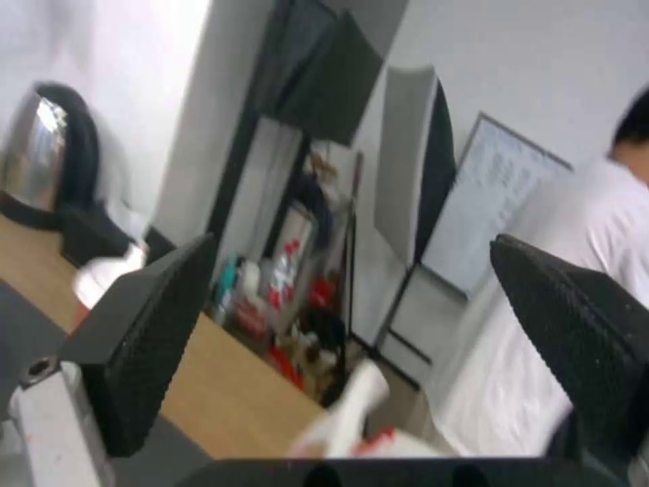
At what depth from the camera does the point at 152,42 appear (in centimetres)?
74.8

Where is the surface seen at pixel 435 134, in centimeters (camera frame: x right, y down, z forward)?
(48.4, -36.1, 145.7)

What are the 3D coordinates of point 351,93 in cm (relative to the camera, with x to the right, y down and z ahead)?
(10.2, -45.2, 132.4)

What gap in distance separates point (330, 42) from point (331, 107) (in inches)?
8.02

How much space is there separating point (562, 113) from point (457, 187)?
2.809ft

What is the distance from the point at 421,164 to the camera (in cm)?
144.1

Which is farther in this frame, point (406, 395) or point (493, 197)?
point (406, 395)

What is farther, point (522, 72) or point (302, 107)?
point (522, 72)

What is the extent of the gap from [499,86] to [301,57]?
2039 mm

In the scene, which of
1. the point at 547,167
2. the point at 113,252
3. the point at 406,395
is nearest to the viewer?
the point at 113,252

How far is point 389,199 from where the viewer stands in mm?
1735

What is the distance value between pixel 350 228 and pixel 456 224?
0.806 m

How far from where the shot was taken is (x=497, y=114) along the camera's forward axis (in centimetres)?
240.9

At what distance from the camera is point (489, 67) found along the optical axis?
2.400 metres

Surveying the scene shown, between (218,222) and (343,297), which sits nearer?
(218,222)

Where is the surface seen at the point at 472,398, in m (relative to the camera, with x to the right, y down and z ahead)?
(0.353, 0.282, 0.794)

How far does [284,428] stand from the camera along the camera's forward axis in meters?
0.666

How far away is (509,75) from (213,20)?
7.619 ft

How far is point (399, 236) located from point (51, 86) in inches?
52.95

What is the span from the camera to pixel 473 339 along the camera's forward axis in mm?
839

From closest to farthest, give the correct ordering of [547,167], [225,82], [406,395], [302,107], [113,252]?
[113,252] < [225,82] < [302,107] < [547,167] < [406,395]

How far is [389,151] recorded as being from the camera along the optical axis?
1.720 m

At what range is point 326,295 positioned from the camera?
2.619 meters
